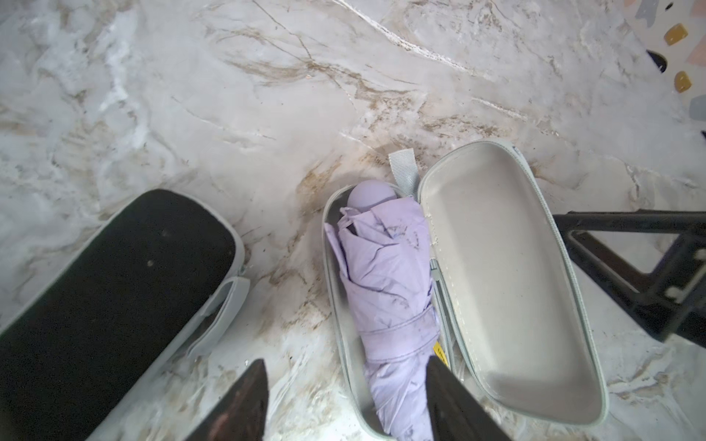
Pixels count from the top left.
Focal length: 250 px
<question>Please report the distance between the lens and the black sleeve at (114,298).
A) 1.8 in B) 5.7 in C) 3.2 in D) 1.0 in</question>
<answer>B</answer>
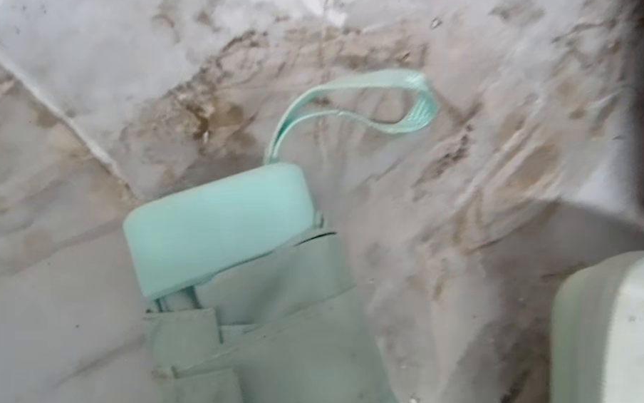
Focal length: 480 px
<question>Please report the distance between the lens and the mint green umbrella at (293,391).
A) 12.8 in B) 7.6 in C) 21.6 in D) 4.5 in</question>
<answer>D</answer>
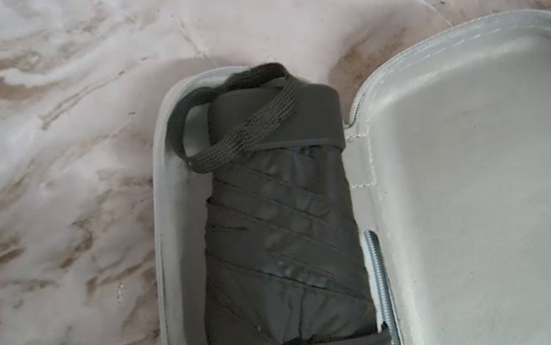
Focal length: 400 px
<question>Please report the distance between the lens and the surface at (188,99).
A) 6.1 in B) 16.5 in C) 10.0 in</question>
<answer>A</answer>
